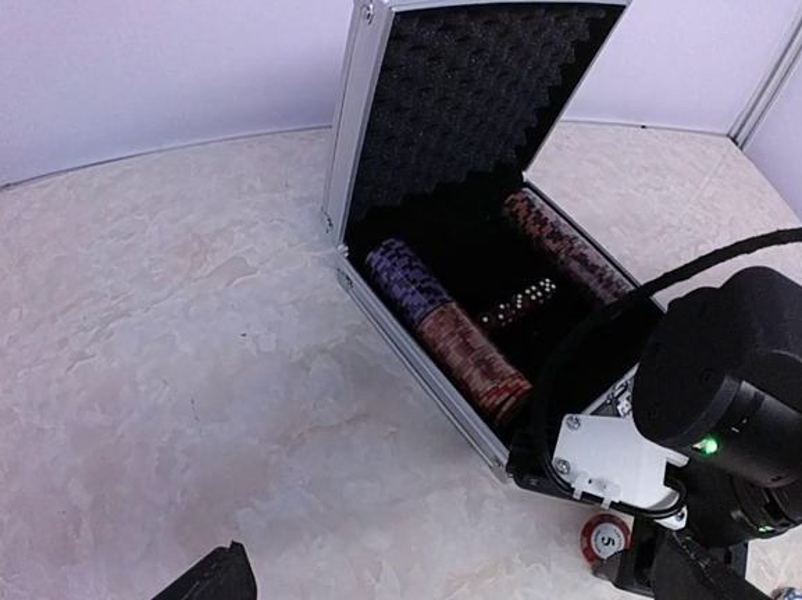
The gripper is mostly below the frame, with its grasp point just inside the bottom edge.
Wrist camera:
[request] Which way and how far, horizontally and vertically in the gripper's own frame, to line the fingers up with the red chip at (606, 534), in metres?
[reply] Right: 0.109 m, down: 0.170 m
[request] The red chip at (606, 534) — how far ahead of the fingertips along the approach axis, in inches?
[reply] Roughly 6.0 in
